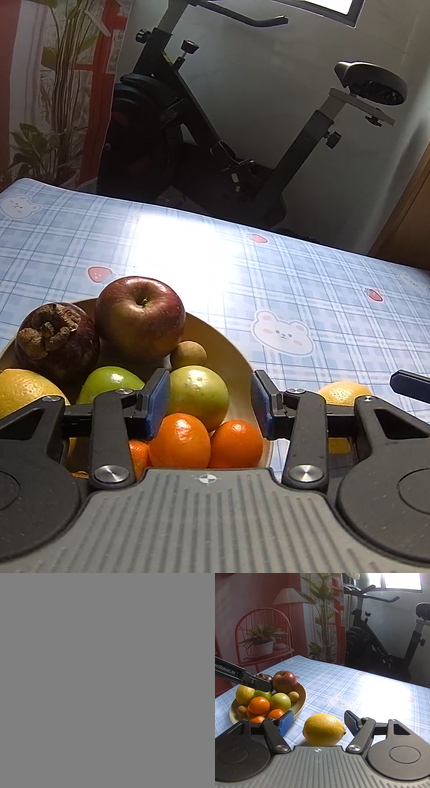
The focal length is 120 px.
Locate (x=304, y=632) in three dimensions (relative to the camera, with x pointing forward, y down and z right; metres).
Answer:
(0.894, -0.360, -0.134)

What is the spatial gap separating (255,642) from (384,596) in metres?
1.210

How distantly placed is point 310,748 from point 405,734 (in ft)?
0.210

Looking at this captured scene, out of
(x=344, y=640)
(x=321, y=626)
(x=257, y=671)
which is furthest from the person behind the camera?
(x=344, y=640)

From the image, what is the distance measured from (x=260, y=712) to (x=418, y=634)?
3.102 feet

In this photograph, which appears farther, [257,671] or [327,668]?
[257,671]

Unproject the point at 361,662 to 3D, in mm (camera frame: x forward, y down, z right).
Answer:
(1157, -175, 372)

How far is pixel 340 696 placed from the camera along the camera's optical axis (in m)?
0.307

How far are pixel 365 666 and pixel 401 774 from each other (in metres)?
1.177

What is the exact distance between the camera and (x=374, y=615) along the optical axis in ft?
3.662

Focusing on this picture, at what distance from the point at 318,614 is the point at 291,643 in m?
0.313

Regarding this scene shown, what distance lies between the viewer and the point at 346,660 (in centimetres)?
130.3

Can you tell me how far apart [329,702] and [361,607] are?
3.371ft

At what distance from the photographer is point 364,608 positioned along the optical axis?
115.1 cm

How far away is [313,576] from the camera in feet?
2.347

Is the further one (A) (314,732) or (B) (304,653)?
(B) (304,653)

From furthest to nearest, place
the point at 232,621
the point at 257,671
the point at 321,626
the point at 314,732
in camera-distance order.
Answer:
the point at 321,626
the point at 257,671
the point at 232,621
the point at 314,732

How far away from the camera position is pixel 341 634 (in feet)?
3.527

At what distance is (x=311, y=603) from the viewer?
81.4cm

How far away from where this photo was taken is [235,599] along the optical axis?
52.1 cm

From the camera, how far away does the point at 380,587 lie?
1.013m

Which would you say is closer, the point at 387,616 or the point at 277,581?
the point at 277,581

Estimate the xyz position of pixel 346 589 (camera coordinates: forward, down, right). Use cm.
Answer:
(87.4, -80.2, 22.1)
